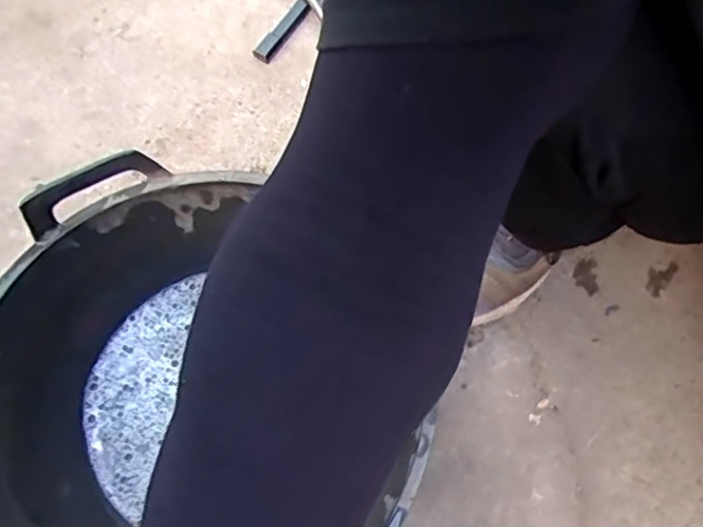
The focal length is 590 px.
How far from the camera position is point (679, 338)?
61.2 centimetres

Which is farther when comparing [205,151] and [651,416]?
[205,151]

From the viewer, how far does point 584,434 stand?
0.592 meters

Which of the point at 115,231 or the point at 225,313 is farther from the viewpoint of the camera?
the point at 115,231

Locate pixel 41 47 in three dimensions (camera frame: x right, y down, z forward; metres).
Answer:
(-0.375, -0.269, 0.791)

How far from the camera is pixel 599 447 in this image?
587 millimetres

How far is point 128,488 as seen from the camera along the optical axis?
0.580m

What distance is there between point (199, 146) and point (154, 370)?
268 millimetres

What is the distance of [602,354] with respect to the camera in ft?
2.016

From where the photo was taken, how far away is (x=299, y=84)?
0.743m

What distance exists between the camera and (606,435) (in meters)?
0.590

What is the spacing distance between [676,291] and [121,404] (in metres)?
0.593

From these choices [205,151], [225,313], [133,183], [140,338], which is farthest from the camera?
[205,151]

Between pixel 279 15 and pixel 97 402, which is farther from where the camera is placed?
pixel 279 15

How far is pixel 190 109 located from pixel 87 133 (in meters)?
0.118

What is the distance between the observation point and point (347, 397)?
189 millimetres

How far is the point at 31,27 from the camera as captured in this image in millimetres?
802

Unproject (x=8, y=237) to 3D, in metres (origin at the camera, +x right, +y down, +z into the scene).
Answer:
(-0.364, -0.029, 0.703)

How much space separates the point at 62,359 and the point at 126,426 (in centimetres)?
8.4

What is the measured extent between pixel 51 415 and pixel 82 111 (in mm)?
365

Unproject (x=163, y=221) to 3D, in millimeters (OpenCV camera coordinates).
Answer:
(-173, -41, 594)

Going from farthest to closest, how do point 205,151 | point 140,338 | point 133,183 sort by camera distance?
1. point 205,151
2. point 140,338
3. point 133,183

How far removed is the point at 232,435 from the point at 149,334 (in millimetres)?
460
